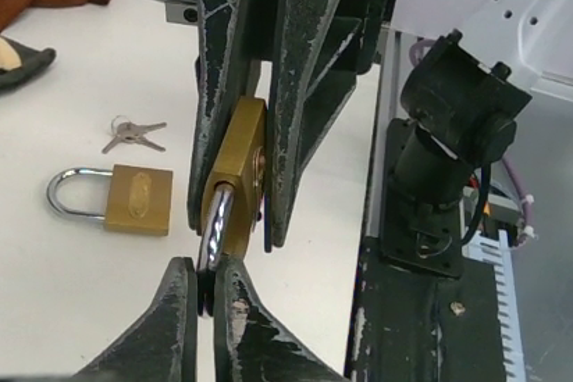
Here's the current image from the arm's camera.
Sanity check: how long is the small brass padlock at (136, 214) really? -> Looks like 0.101 metres.
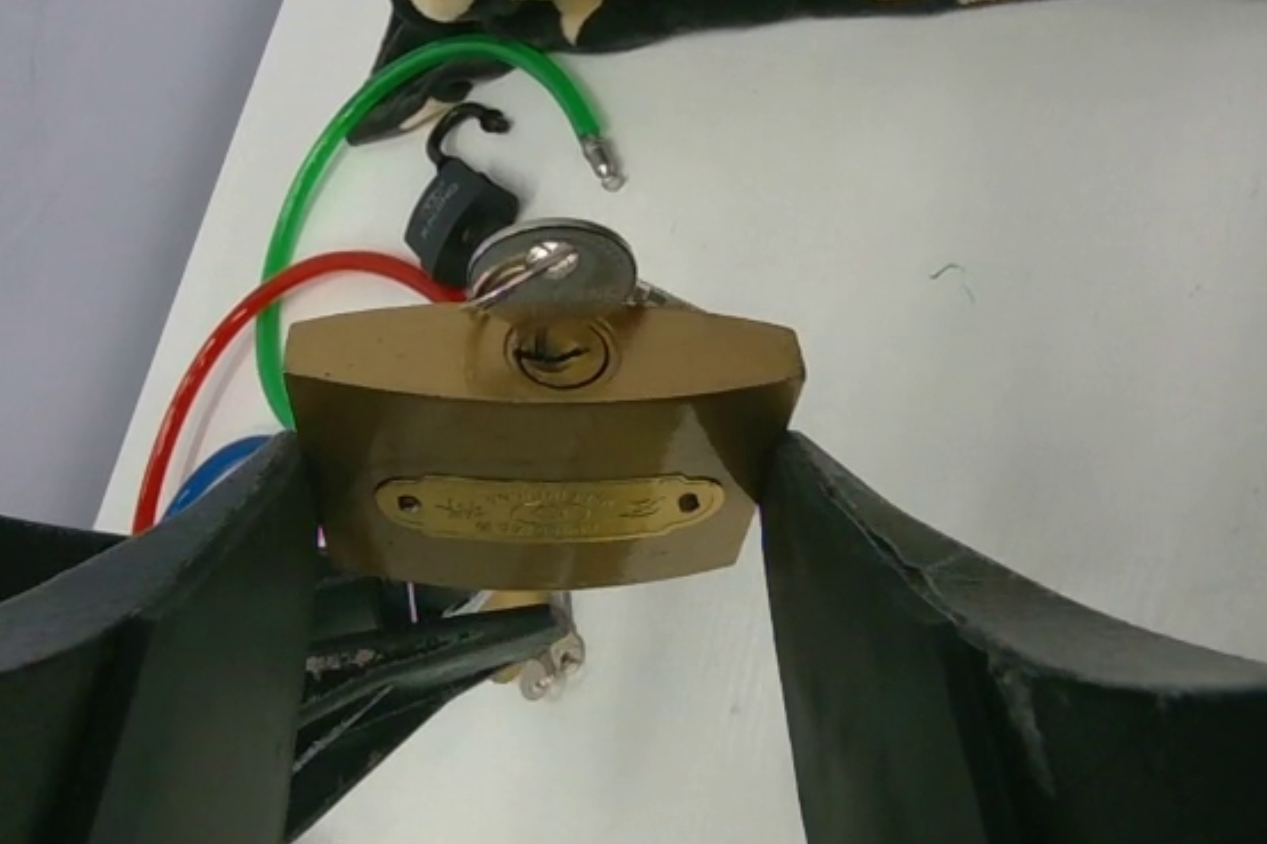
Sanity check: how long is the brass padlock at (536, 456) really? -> Looks like 0.062 metres.
